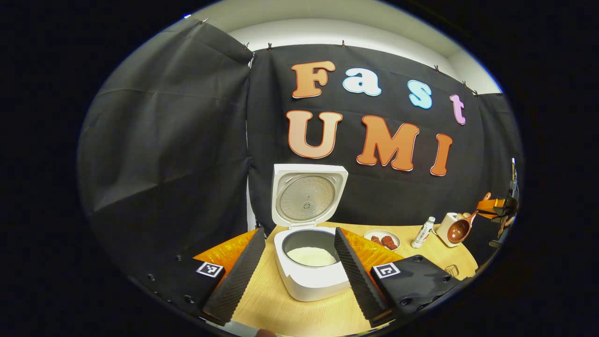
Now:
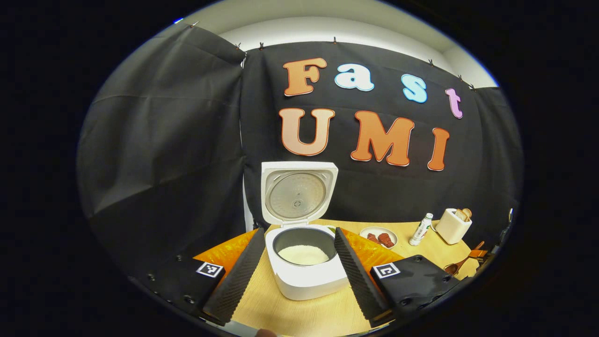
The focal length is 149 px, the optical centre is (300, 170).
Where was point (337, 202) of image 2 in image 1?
[343, 205]
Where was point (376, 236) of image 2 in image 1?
[379, 238]
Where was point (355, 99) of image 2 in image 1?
[362, 103]
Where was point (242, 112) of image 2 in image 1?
[249, 112]
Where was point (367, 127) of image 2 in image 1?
[373, 131]
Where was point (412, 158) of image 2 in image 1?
[416, 163]
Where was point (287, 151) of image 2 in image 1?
[293, 153]
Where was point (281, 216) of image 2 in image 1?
[290, 218]
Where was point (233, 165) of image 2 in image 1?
[238, 166]
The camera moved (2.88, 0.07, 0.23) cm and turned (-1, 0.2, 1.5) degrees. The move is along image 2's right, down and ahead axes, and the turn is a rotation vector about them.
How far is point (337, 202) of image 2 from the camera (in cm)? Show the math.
In image 1: (343, 205)
Lens distortion: too large to triangulate
Depth ≈ 81.5 cm
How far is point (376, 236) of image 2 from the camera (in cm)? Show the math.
In image 1: (379, 238)
Lens distortion: too large to triangulate
Depth ≈ 58.0 cm
